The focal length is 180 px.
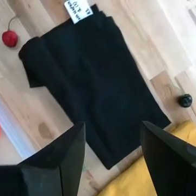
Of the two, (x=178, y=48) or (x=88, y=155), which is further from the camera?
(x=178, y=48)

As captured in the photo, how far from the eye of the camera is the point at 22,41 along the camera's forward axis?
10.92 inches

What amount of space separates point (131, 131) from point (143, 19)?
0.645 ft

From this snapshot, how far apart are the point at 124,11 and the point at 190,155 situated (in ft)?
0.966

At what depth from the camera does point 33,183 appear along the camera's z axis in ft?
0.130

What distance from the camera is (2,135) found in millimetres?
274

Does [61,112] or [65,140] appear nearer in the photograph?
[65,140]

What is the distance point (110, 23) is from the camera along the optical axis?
11.47 inches

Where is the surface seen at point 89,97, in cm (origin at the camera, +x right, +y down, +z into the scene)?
(-1.4, 0.0, 28.5)

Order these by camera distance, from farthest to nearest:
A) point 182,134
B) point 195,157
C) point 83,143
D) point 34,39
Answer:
point 182,134 > point 34,39 > point 83,143 > point 195,157

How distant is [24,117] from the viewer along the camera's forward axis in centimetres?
28.1

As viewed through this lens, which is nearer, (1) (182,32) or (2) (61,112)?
(2) (61,112)

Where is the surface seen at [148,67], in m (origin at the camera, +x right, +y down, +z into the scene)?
(0.090, -0.053, 0.314)

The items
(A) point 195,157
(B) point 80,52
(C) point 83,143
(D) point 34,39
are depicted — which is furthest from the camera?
(B) point 80,52

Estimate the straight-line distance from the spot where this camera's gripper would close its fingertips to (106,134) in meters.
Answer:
0.186

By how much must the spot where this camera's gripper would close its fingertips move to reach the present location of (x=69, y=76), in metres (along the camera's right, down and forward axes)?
(-0.055, -0.052, 0.166)

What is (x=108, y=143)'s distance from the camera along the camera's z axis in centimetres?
29.0

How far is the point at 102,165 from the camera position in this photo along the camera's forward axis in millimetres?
304

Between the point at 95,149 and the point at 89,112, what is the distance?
62 mm

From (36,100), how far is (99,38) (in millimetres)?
143

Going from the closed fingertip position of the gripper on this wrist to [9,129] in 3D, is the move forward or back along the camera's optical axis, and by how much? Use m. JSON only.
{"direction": "forward", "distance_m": 0.093}

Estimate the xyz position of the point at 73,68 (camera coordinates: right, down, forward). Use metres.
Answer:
(-0.038, -0.046, 0.274)

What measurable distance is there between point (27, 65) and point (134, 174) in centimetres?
24.9

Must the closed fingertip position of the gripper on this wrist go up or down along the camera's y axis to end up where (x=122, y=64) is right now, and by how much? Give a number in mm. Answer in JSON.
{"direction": "up", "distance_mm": 75}

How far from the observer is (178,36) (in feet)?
1.054

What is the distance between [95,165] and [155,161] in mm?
238

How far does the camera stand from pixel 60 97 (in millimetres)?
274
